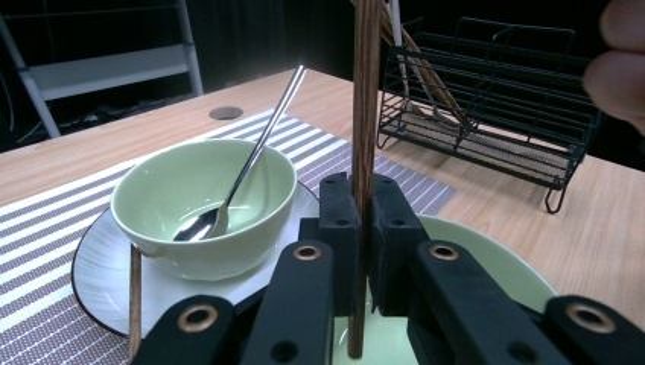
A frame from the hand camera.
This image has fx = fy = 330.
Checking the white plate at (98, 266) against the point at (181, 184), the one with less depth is the white plate at (98, 266).
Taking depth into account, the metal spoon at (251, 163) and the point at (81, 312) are 156 mm apart.
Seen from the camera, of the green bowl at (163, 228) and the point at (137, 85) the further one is the point at (137, 85).
